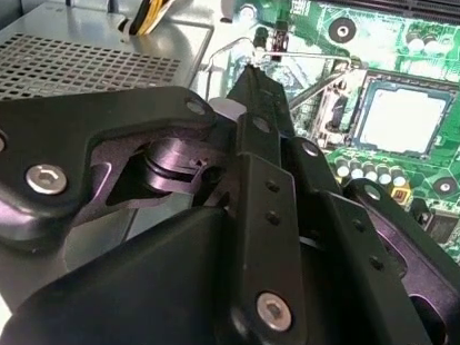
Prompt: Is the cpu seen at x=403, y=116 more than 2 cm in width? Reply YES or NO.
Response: YES

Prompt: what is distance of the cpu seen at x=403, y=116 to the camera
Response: It's roughly 0.210 m from the lens.

